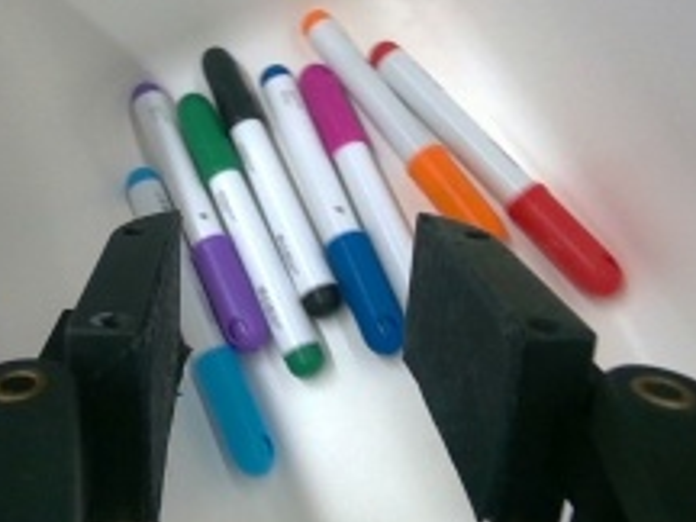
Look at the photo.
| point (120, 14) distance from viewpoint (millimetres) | 277 |
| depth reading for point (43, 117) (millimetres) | 223 |
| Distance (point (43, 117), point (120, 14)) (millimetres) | 77 |
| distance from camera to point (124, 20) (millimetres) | 281 |
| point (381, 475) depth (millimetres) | 255 |
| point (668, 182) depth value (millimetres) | 235 |
